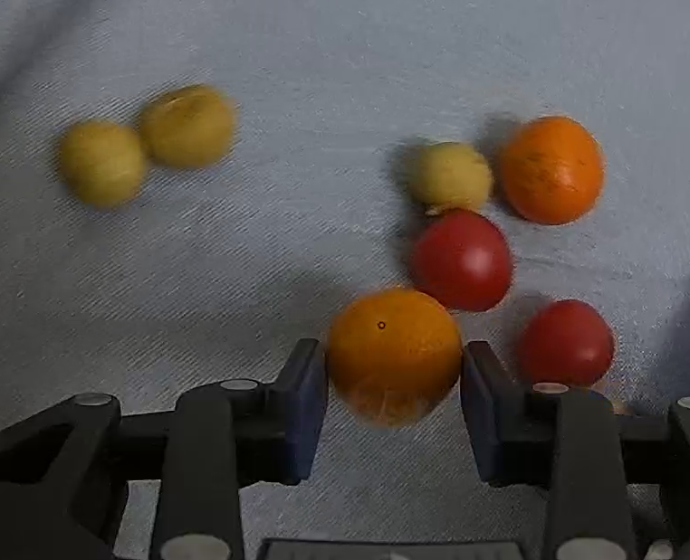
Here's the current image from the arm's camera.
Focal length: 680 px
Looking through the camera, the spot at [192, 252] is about 20.9 centimetres away.
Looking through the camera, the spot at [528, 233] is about 24.4 centimetres away.
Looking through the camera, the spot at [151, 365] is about 19.6 centimetres away.
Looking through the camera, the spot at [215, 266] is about 20.9 centimetres away.
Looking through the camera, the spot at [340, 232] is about 22.3 centimetres away.
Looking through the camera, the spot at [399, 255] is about 22.6 centimetres away.
